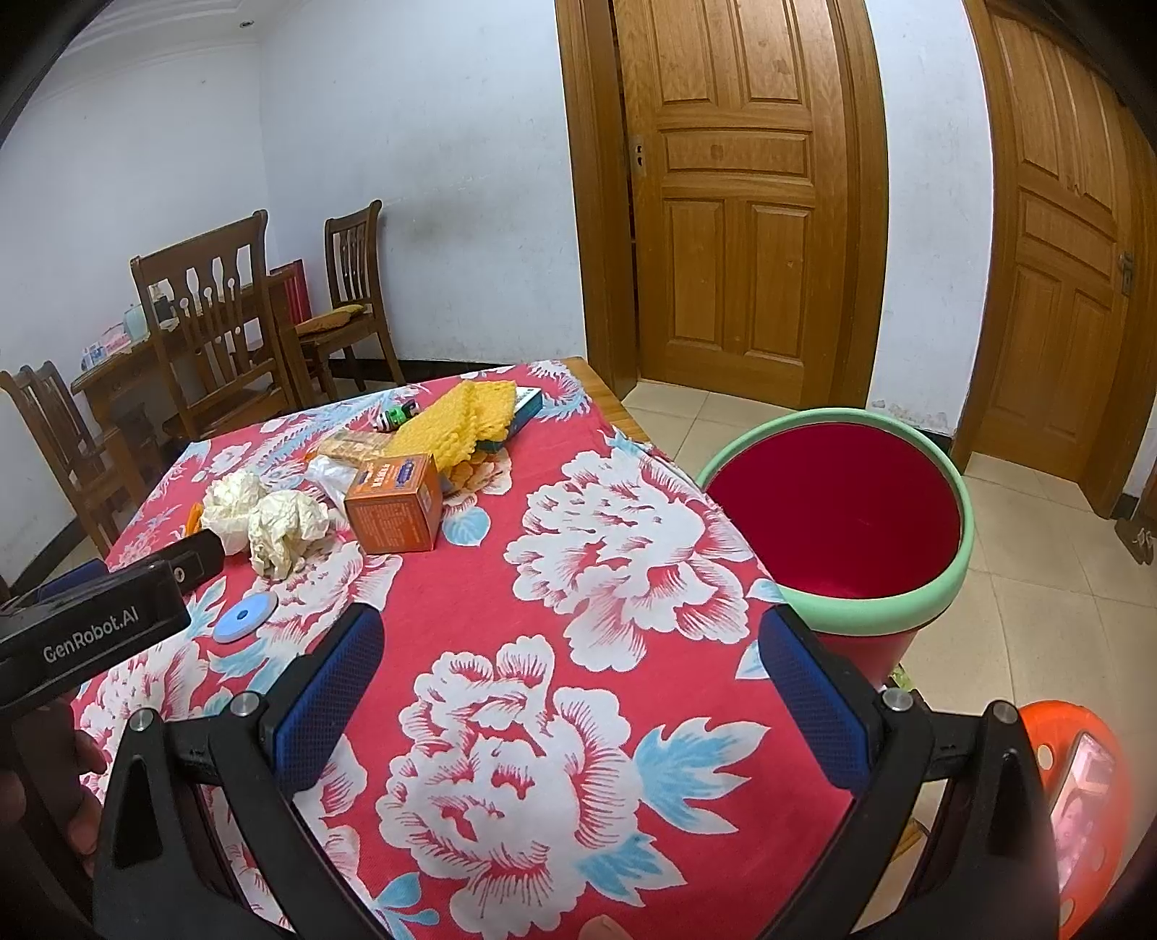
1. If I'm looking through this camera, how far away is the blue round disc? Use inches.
8.5 in
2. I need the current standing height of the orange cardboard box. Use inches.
1.8 in
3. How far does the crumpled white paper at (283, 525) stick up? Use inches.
1.6 in
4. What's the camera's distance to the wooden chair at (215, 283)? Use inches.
31.6 in
